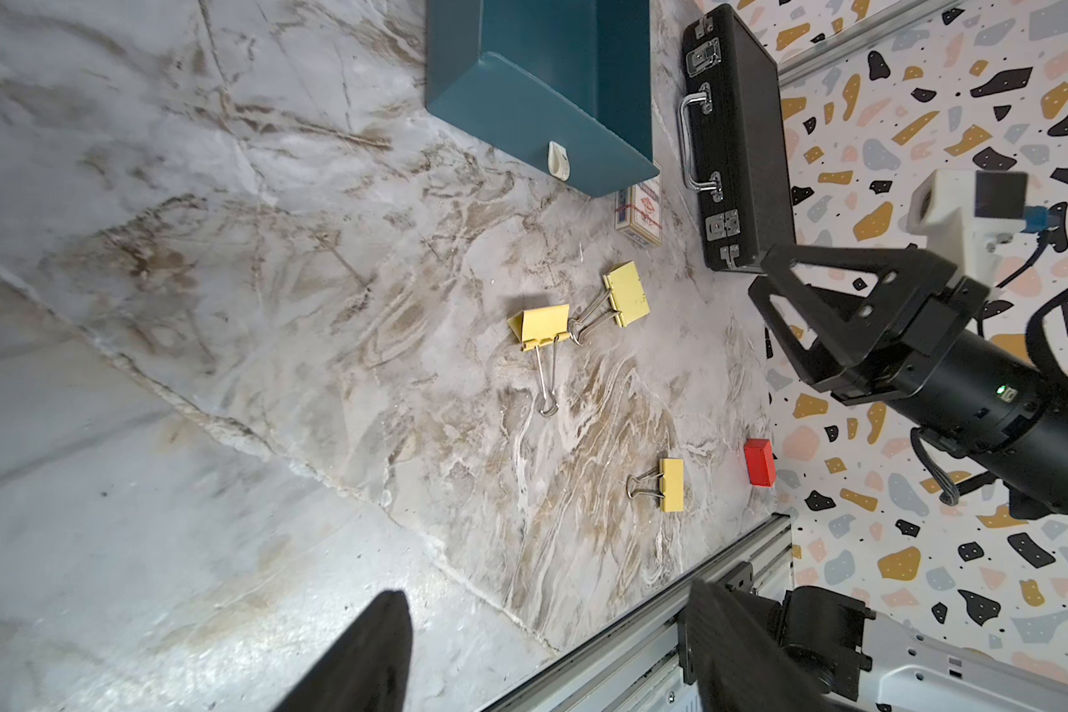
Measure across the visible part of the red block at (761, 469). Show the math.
Actual span: about 6.6 cm
Opposite edges: (756, 439), (764, 486)
Span in the image = sqrt((764 - 756)^2 + (486 - 439)^2) = 48 px
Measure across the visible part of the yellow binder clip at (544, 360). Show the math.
Actual span: about 8.1 cm
Opposite edges: (537, 309), (553, 414)
Span in the image = sqrt((553 - 537)^2 + (414 - 309)^2) = 106 px
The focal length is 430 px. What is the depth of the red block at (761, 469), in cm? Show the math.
Depth = focal length * actual span / span in the image = 430 * 6.6 / 48 = 59.1 cm
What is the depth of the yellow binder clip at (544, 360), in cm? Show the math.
Depth = focal length * actual span / span in the image = 430 * 8.1 / 106 = 32.9 cm
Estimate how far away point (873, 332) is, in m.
0.232
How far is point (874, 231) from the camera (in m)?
0.689
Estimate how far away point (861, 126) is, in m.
0.695
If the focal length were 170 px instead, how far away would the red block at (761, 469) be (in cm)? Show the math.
Depth = focal length * actual span / span in the image = 170 * 6.6 / 48 = 23.4 cm
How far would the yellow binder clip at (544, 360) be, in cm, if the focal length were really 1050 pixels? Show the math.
Depth = focal length * actual span / span in the image = 1050 * 8.1 / 106 = 80.2 cm
